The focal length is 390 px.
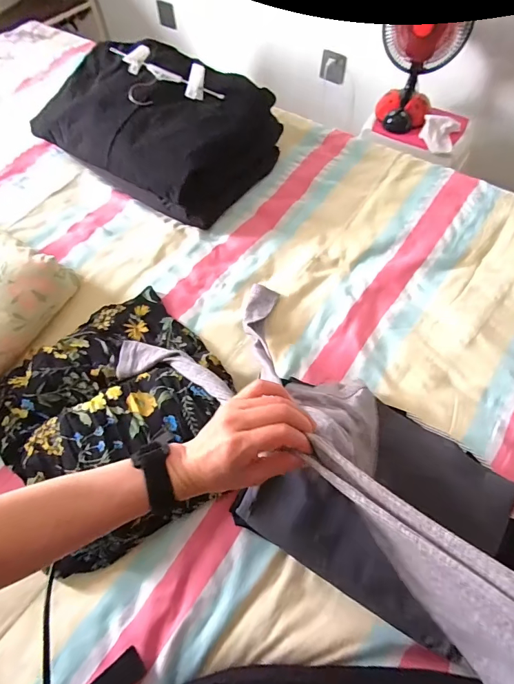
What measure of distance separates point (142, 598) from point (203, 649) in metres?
0.093

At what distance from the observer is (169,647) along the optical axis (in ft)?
1.505

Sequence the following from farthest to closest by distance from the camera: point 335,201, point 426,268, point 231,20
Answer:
point 231,20
point 335,201
point 426,268

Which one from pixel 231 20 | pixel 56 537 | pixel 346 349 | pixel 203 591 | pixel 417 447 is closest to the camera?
pixel 56 537

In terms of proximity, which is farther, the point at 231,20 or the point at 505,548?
the point at 231,20

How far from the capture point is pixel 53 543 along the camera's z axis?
306mm

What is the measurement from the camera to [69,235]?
80.6cm

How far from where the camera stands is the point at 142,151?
0.771m

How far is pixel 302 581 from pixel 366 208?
652 millimetres

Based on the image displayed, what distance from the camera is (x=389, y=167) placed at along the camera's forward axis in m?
0.827

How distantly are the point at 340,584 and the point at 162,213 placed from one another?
0.719m

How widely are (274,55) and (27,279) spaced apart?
4.950 feet

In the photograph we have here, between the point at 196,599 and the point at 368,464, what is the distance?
26.9 cm

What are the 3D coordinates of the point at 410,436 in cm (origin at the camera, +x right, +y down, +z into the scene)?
(21.2, 13.0, 54.1)

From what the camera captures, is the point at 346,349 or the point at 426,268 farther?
the point at 426,268

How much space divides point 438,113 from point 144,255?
3.203 ft

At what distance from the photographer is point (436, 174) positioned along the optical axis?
809 mm

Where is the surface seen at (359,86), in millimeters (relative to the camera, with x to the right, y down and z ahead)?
(385, -963, 1477)

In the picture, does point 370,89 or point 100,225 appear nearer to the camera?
point 100,225

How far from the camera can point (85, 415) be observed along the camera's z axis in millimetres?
539

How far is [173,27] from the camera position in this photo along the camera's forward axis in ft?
5.683

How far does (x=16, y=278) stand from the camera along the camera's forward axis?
0.651 m

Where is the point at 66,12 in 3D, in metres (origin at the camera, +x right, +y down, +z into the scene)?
(-0.877, -1.518, 1.807)
